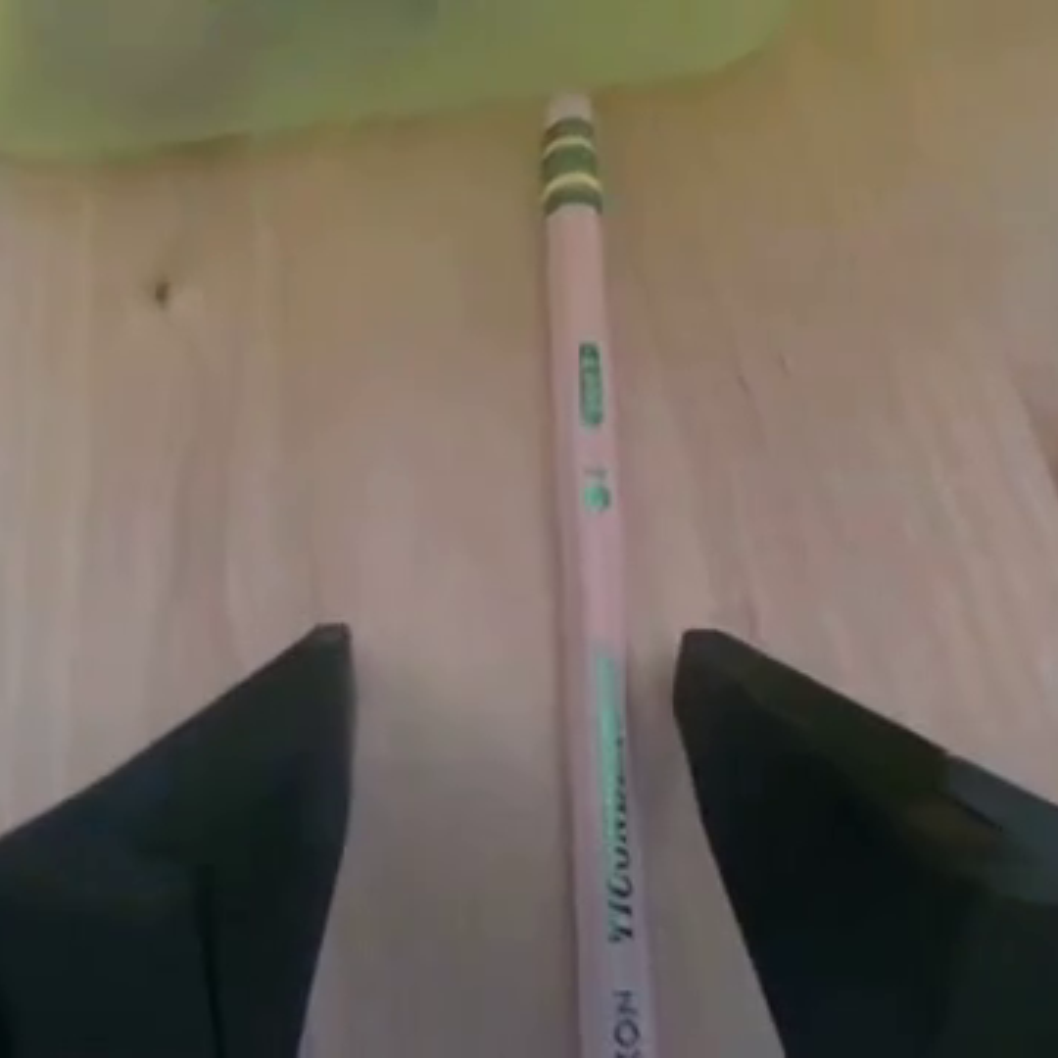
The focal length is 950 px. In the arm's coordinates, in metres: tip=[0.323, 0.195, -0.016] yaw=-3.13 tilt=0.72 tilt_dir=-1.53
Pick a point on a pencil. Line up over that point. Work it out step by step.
Pencil: at (592, 559)
Going straight down, the gripper lands at: (525, 689)
Offset right in the picture ≈ 0.008 m
Offset up in the picture ≈ 0.014 m
Picture right, in the arm's axes = (cos(yaw), sin(yaw)) = (cos(-3.13), sin(-3.13)) = (-1.000, -0.012)
Picture up, in the arm's axes = (-sin(yaw), cos(yaw)) = (0.012, -1.000)
Move = offset right × picture right + offset up × picture up = 0.008 × (-1.000, -0.012) + 0.014 × (0.012, -1.000) = (-0.008, -0.014) m
Goal = tip + move = (0.323, 0.195) + (-0.008, -0.014) = (0.315, 0.181) m
Length of the move = √((-0.008)² + (-0.014)²) = 0.016 m
Lined up before the move (within 0.02 m)? 0.016 < 0.02, so yes
